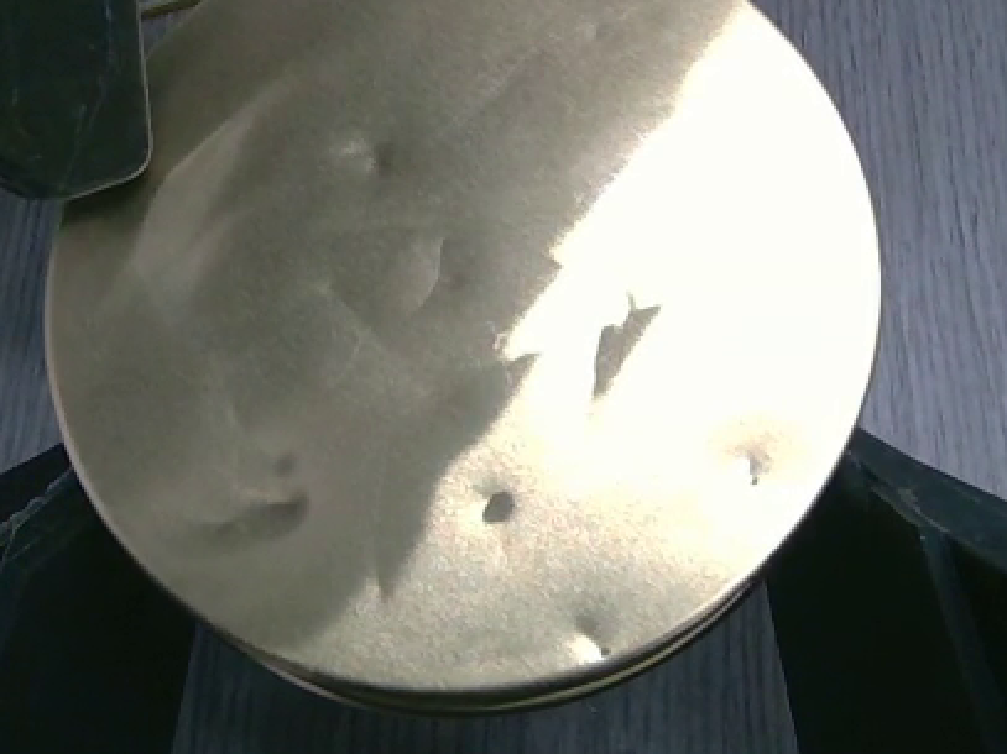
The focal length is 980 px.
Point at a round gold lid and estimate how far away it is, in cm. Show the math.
Position in the image: (463, 339)
Edge pixels: (157, 134), (812, 498)
Size in the image = √((812 − 157)² + (498 − 134)²) = 749 px
Physical size ≈ 7.2 cm
Distance from the camera = focal length × physical size / size in the image = 980 × 7.2 / 749 = 9.4 cm
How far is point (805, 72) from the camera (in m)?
0.097
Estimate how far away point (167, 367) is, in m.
0.091
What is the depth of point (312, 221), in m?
0.095
